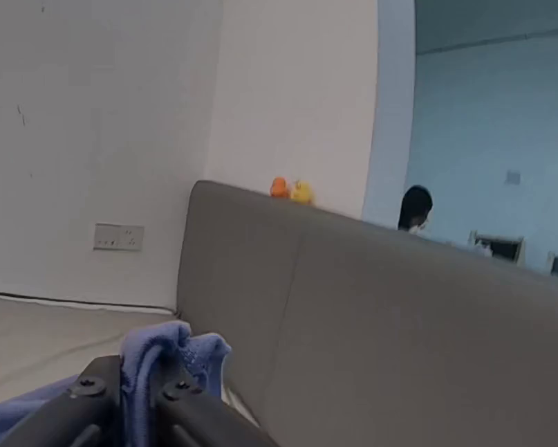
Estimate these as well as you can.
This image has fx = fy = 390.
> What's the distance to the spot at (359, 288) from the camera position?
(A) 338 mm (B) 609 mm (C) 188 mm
(B)
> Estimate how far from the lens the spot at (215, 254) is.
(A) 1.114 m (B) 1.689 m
(A)
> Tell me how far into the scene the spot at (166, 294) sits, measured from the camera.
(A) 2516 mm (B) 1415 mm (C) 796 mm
(B)
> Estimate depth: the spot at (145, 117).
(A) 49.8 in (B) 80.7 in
(A)
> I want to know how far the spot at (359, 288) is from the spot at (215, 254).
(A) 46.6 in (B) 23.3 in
(B)
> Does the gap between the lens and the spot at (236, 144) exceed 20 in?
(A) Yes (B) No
(A)
